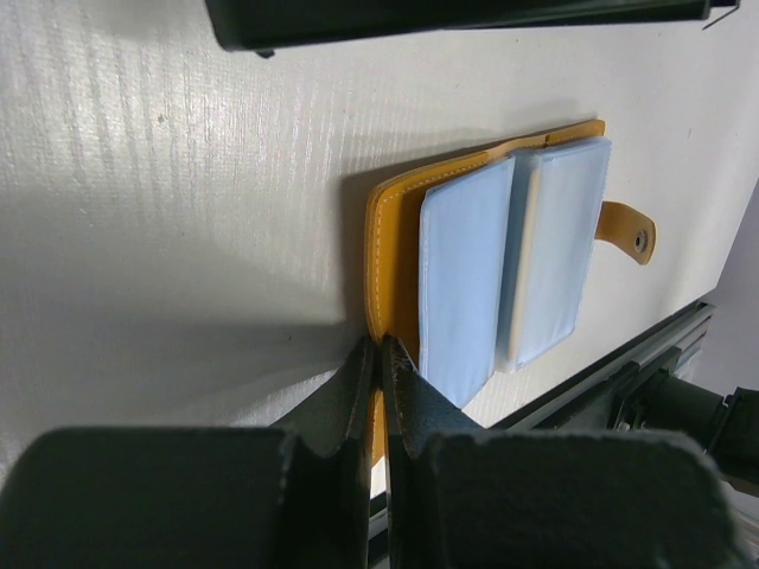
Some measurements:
Counting only the direction the gripper points, the tan-orange wallet at x=391, y=257 is ahead of the jaw tips by 1.5 cm.
The side offset from the fingertips to the tan-orange wallet at x=391, y=257 works out to 0.6 cm to the right.
